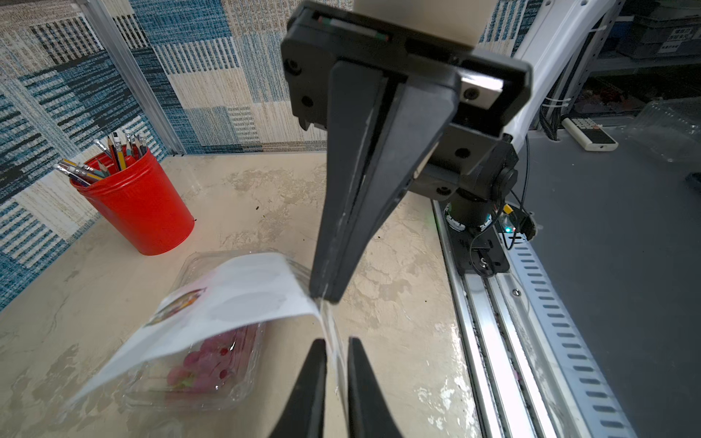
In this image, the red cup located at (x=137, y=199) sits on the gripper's left.
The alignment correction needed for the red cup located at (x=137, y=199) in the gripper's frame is 31.3 cm to the left and 6.9 cm down.
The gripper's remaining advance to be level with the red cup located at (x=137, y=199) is 28.7 cm.
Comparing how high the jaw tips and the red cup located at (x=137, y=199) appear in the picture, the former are lower.
